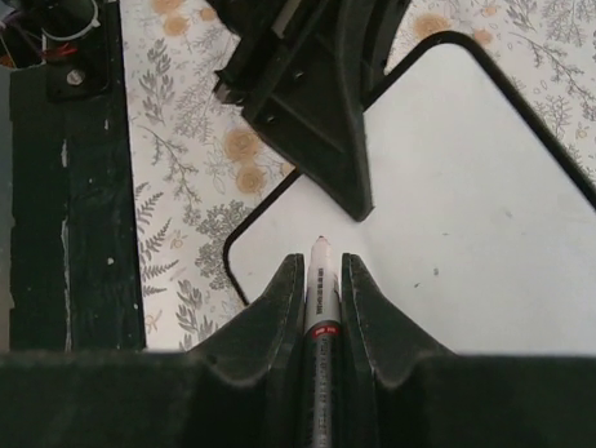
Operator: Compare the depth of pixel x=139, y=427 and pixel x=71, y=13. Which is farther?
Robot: pixel x=71, y=13
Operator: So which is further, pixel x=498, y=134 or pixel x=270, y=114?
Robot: pixel x=270, y=114
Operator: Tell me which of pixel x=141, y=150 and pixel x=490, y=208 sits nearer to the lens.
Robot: pixel x=490, y=208
